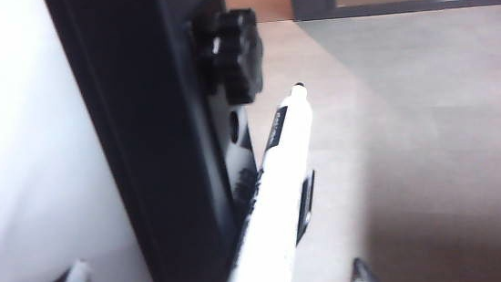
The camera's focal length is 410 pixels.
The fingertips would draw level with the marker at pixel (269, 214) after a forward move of 2.4 centimeters.
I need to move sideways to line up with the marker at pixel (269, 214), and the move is 1.1 centimeters to the right.
